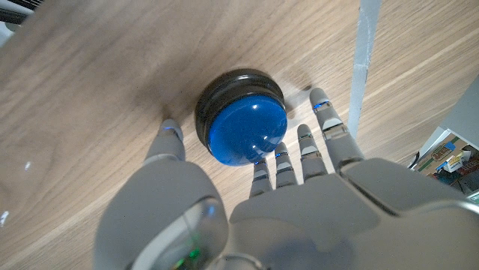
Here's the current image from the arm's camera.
> Confirm or deny: the blue dome @ <250, 124> is wider than 6 inches. Answer yes or no.
No
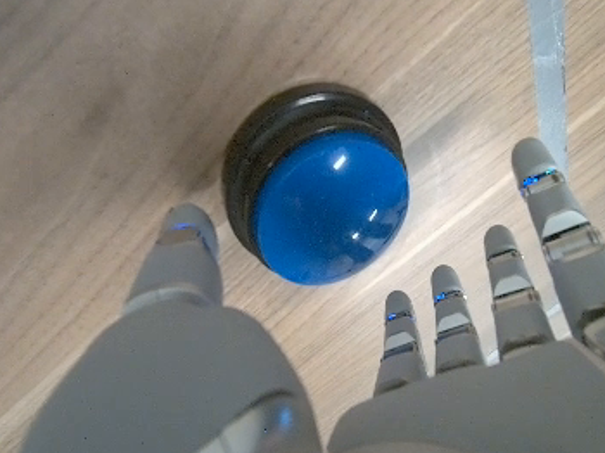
> Confirm or deny: the blue button @ <334, 196> is wider than 1 inch. Answer yes or no.
Yes
